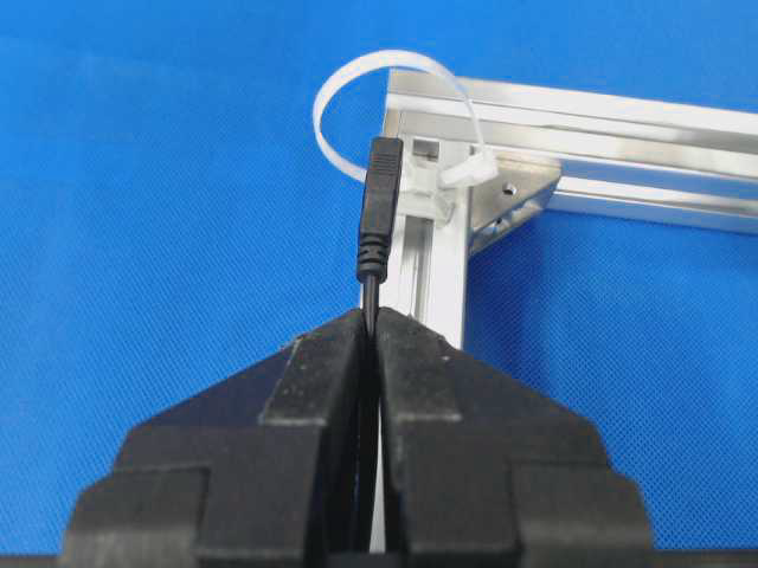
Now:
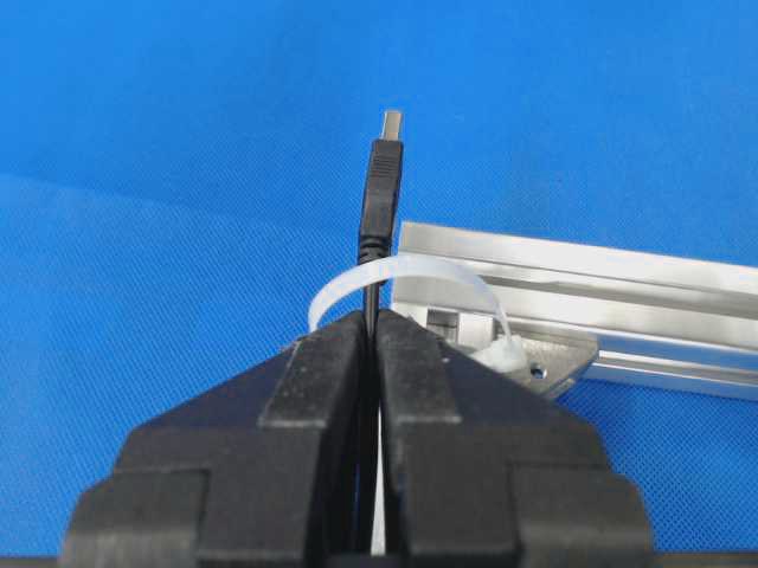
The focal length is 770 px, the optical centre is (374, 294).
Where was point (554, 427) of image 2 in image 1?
on the gripper
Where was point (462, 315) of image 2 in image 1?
[443, 143]
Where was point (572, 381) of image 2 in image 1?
[535, 206]
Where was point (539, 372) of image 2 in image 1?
[510, 192]
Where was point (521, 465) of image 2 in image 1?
on the gripper
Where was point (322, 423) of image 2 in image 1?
on the gripper
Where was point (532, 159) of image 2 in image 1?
[511, 40]
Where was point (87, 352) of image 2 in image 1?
[117, 193]
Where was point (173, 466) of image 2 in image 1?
on the gripper
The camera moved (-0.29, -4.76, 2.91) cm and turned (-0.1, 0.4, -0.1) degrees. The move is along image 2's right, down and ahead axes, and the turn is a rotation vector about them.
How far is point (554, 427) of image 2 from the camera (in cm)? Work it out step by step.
Same point in image 1: it moves with the camera, so can't triangulate
Depth by eye ≈ 9.1 cm
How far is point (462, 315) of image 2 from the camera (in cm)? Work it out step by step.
Same point in image 1: (443, 143)
Lens distortion: small
Without the rotation = (443, 143) rotated by (0.1, -0.4, 0.1) degrees = (438, 142)
Parallax in y = 142 - 315 = -173 px
Pixels from centre = 142 - 294 = -152 px
Depth = (focal length · move down - pixels from centre · move ahead) / parallax = (770 · (-4.76) - (-152) · 2.91) / (-173) = (-3665.2 - (-442.32)) / (-173) = -3222.88 / (-173) = 18.6 cm
